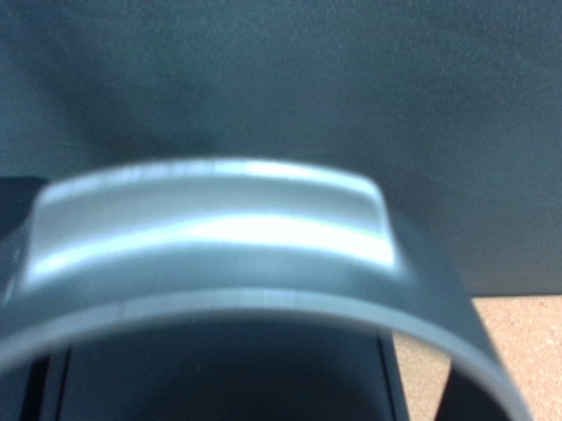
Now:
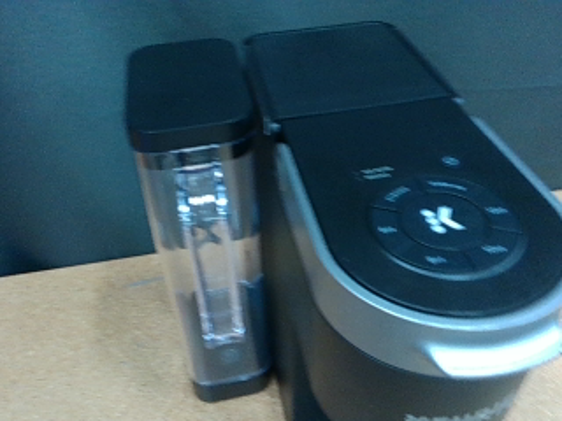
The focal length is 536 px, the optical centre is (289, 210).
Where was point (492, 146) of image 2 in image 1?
out of view
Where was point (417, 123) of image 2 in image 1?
out of view
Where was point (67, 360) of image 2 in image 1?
out of view
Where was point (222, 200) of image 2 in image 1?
out of view
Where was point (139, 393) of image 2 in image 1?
out of view
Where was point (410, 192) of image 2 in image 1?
out of view
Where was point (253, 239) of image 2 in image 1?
out of view
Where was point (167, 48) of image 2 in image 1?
out of view
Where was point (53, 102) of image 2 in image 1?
out of view
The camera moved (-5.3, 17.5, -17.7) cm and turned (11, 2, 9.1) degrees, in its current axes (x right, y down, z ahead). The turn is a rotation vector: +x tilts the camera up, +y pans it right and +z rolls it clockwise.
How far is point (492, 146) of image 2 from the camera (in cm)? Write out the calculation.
Same point in image 1: out of view, so can't triangulate
Depth ~ 28.9 cm
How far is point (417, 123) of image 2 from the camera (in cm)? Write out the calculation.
Same point in image 1: out of view, so can't triangulate
Depth ~ 30.7 cm
